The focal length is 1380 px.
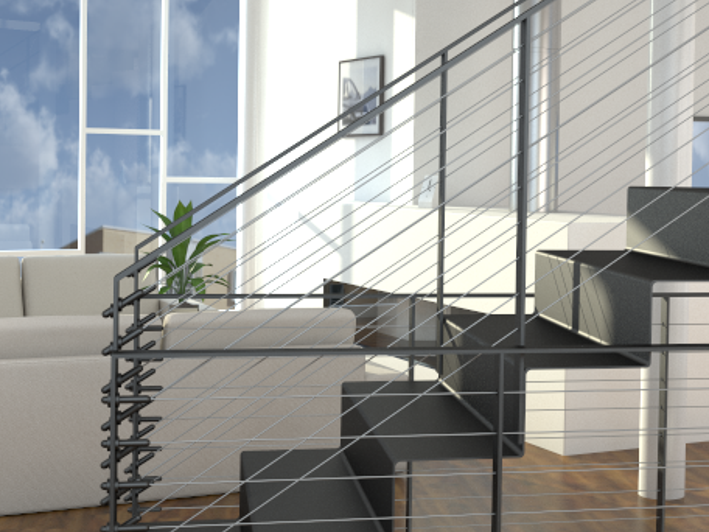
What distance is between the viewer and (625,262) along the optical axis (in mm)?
3085

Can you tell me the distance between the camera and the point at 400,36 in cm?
694

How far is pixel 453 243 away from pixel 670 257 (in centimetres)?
259

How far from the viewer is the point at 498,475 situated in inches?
99.7

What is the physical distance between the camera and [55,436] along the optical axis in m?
4.21

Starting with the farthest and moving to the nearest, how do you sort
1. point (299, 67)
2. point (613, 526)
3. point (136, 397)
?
point (299, 67) → point (613, 526) → point (136, 397)

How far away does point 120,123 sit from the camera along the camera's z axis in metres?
8.76

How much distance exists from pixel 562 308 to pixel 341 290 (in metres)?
3.73

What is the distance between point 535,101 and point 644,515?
7.87ft

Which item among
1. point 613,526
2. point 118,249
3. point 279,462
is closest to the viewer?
point 279,462

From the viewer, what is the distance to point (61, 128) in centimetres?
862

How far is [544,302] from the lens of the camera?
3411mm

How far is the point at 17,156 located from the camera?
8.54m

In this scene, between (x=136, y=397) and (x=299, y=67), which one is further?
(x=299, y=67)

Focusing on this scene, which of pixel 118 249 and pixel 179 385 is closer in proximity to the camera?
pixel 179 385

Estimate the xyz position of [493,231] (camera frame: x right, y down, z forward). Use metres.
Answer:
(0.55, -0.14, 5.43)

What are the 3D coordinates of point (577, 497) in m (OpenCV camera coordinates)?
(0.71, 0.73, 4.35)

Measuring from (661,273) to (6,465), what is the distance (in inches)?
87.1

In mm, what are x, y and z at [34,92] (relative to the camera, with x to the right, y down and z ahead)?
(-1908, -1050, 8555)

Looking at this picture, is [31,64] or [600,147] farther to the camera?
[31,64]

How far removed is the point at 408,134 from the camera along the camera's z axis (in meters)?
6.88

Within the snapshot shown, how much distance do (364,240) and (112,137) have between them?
2717mm

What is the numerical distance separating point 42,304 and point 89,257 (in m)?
0.34
